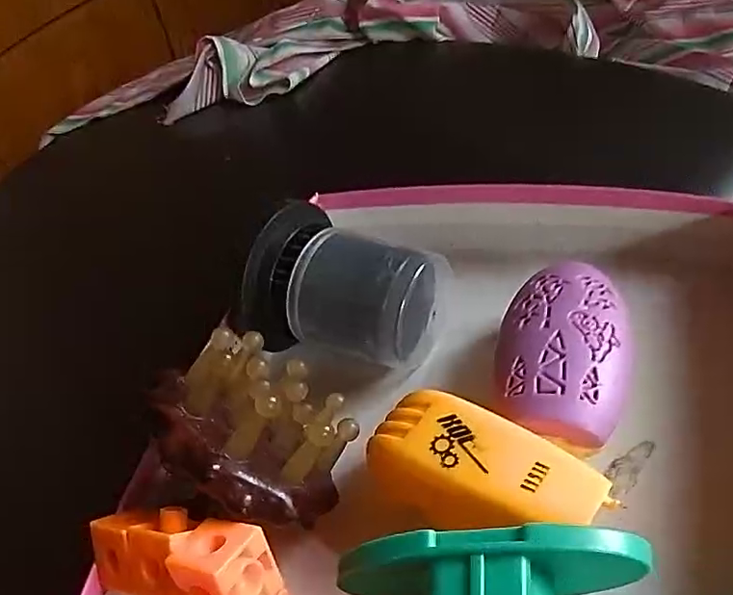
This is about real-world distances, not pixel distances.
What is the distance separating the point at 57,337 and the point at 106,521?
0.218 metres

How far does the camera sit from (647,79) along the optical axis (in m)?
0.395

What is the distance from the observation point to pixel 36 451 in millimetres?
265

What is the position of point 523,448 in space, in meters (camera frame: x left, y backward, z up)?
(-0.039, -0.140, -0.037)

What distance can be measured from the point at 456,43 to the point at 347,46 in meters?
0.116

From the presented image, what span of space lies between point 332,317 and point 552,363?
75 millimetres

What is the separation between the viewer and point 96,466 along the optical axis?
0.788 ft

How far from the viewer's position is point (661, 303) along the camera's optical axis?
8.06 inches

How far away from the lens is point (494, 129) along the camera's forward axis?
0.366 meters

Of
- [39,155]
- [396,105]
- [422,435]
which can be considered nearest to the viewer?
[422,435]

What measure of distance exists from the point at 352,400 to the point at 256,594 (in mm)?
88

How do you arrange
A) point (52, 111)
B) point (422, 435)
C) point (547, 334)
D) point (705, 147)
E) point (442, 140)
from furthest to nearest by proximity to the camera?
point (52, 111), point (442, 140), point (705, 147), point (547, 334), point (422, 435)

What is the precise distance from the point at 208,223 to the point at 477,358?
227 mm

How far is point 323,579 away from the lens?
0.159 meters

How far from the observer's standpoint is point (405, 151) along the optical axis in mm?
368

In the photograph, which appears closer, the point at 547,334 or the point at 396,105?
the point at 547,334

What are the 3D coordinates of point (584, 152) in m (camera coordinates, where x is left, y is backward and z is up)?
(-0.119, -0.321, 0.089)

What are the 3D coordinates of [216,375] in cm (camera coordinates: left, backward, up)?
(4.3, -16.5, -2.0)

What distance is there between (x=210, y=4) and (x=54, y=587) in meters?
1.074

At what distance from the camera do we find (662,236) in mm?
217

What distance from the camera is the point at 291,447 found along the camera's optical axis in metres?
0.155

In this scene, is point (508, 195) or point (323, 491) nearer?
point (323, 491)

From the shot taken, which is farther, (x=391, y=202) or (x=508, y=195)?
(x=391, y=202)
